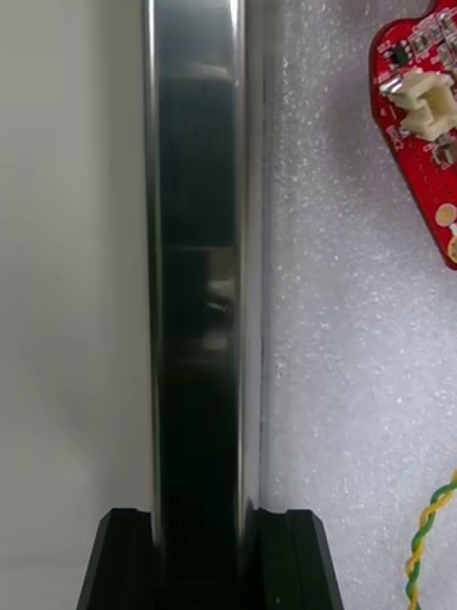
Of the spot at <42, 245> and the spot at <358, 505>, the one with the larger depth is the spot at <358, 505>.
The distance between the lens and the spot at <221, 299> is 7.8 cm.
The spot at <52, 76> appears at a camera distance of 9.7 cm.
Looking through the camera, the spot at <397, 81> is about 9.8 cm away.
Along the camera's viewing axis, the spot at <420, 217> is 11.1 cm out.
The distance from the camera to the spot at <61, 316> is 11.0 cm.
Between the spot at <221, 299> and the spot at <358, 505>, the distance is 7.3 cm.
